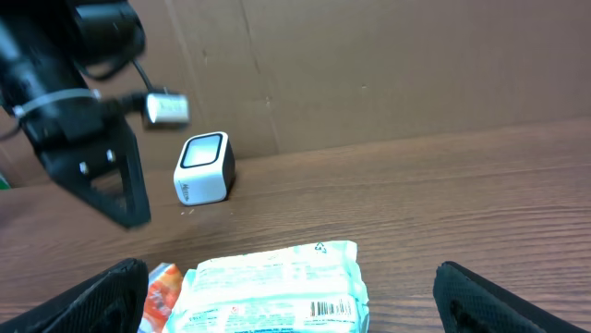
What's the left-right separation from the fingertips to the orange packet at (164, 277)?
Left 5.1 inches.
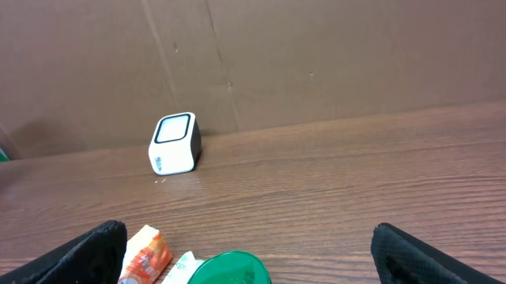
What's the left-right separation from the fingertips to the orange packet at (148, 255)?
Left 4.6 inches.
